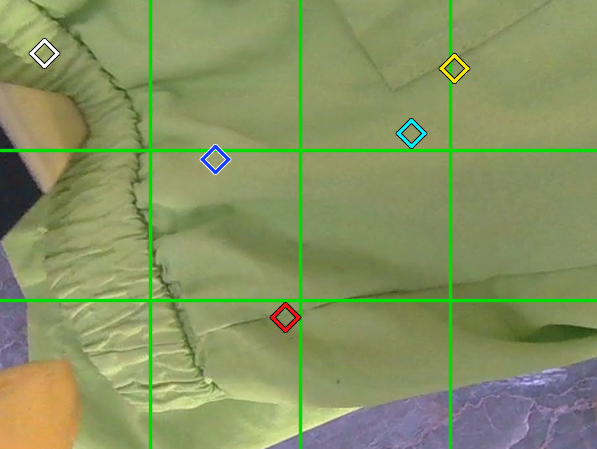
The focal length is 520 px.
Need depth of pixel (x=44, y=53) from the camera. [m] 0.180 m
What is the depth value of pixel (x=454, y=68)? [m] 0.154 m
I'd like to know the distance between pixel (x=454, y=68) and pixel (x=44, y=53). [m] 0.138 m
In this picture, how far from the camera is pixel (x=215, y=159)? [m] 0.174 m
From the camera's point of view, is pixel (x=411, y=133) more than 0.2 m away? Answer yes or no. No
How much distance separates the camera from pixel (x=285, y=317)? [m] 0.174 m
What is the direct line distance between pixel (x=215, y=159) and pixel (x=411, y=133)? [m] 0.065 m
